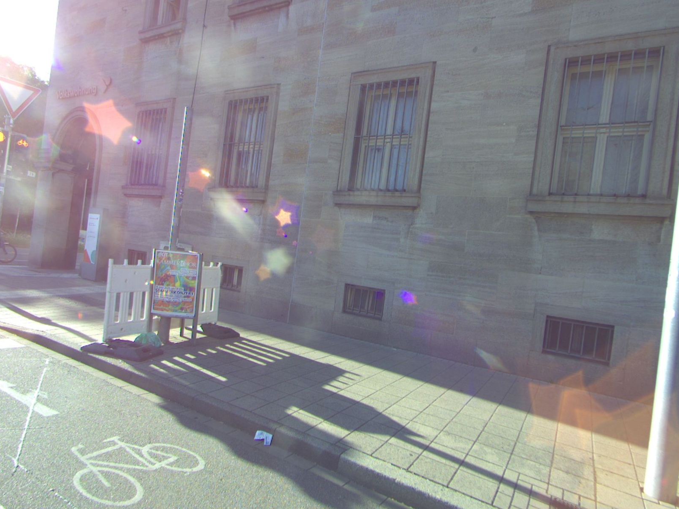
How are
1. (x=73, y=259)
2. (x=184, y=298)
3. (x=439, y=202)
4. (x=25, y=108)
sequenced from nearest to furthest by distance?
(x=184, y=298), (x=439, y=202), (x=25, y=108), (x=73, y=259)

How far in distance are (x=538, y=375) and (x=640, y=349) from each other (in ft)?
4.18

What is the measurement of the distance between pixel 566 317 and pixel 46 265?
1479 cm

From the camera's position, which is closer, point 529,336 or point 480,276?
point 529,336

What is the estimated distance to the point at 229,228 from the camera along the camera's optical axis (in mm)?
9304

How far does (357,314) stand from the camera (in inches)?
307

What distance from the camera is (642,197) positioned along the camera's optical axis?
18.7 feet

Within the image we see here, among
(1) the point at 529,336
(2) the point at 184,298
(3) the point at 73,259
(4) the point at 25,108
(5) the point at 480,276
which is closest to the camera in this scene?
(2) the point at 184,298

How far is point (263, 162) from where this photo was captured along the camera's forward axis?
8909mm

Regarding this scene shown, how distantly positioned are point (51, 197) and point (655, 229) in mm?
15653

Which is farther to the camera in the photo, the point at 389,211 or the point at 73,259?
the point at 73,259

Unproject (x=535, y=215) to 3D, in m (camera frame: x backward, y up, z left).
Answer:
(-6.25, 0.54, -2.86)

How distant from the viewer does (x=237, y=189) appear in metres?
9.11

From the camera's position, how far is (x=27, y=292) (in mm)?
9041

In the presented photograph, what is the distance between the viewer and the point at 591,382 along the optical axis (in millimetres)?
5764

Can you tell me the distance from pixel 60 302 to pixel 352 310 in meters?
5.85

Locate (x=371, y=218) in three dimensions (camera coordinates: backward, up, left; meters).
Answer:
(-7.61, 0.63, -0.56)

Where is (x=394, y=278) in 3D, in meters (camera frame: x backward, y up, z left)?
(-7.30, -0.41, -0.95)

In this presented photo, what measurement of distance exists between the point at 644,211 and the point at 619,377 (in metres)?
2.12

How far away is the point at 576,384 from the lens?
585 centimetres

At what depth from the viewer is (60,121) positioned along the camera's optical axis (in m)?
13.3

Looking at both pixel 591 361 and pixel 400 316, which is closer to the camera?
pixel 591 361

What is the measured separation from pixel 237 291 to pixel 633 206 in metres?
7.27
